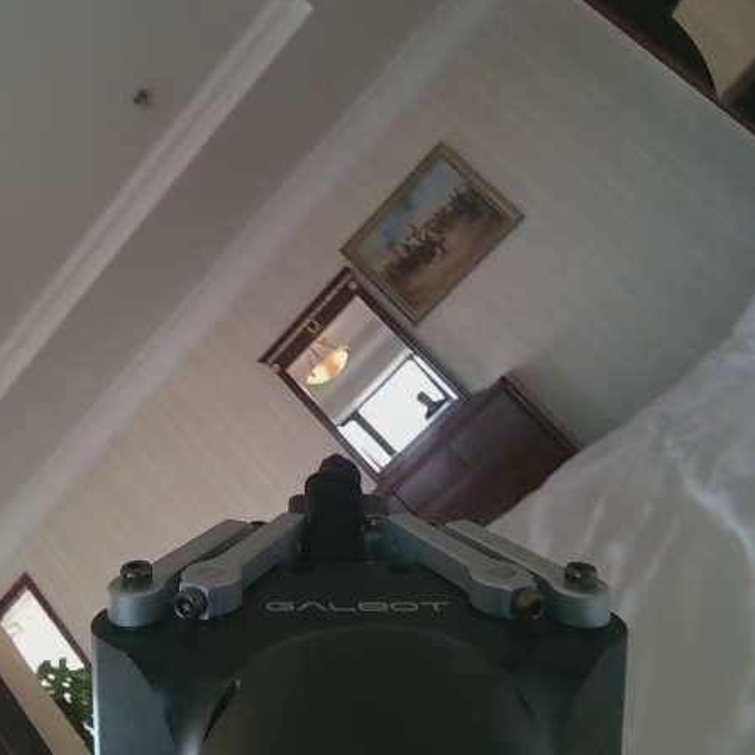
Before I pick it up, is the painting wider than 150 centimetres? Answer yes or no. No
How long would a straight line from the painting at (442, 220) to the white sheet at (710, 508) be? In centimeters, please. 294 centimetres
